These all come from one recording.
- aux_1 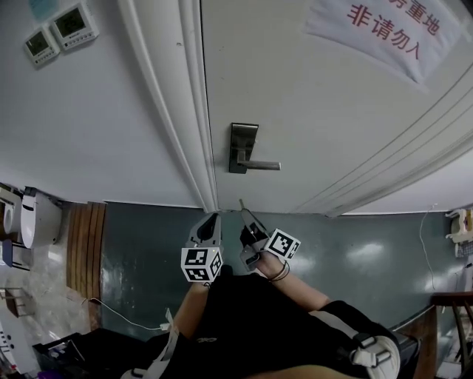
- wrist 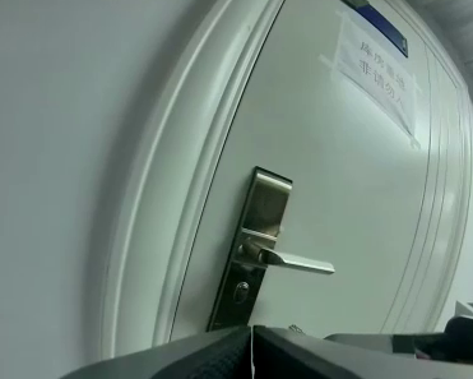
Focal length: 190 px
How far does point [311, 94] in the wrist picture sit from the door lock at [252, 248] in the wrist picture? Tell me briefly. They're about 30.8 cm apart.
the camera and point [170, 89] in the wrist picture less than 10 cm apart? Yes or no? No.
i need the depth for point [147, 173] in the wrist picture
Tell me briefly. That's 25.3 cm.
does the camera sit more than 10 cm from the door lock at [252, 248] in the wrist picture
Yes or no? Yes.
